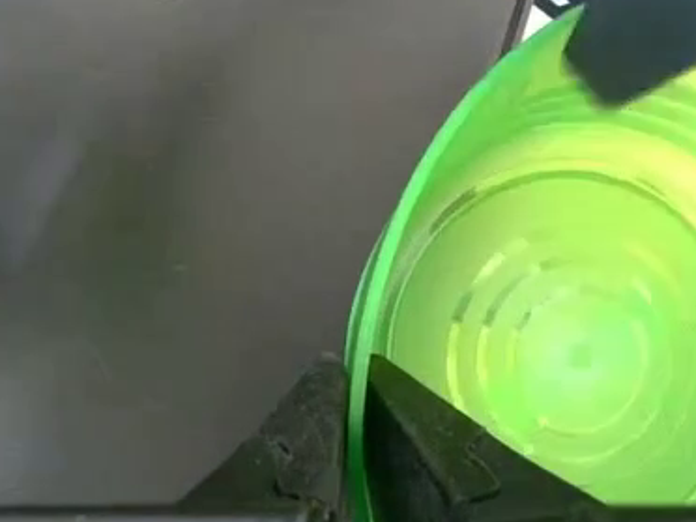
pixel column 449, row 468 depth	66 millimeters.
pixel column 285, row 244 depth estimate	287 millimeters.
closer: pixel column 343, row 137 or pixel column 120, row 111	Pixel column 120, row 111.
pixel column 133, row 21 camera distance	241 millimeters.
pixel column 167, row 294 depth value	258 millimeters.
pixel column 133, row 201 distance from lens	247 millimeters.
